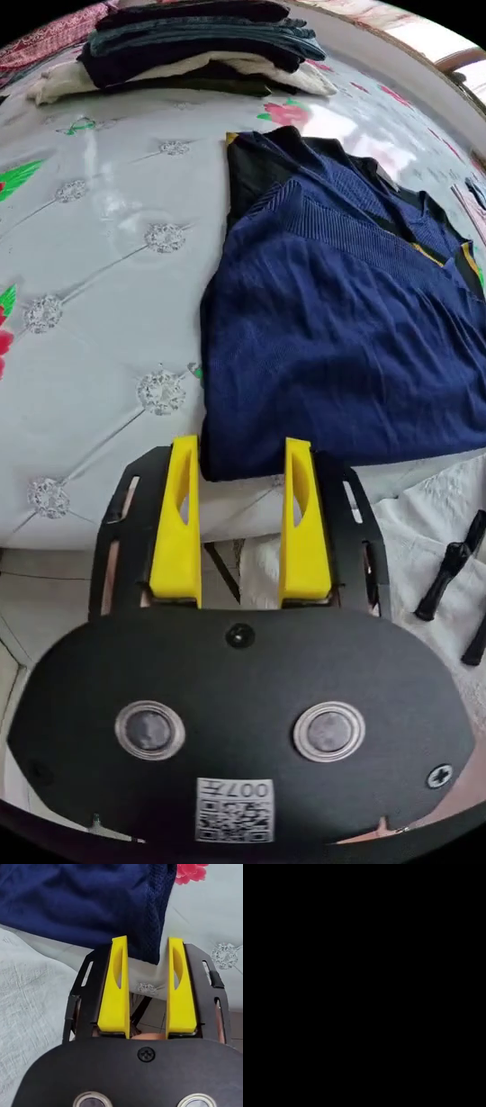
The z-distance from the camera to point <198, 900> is 6in.
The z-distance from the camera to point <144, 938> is 7in.
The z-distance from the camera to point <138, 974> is 8in.
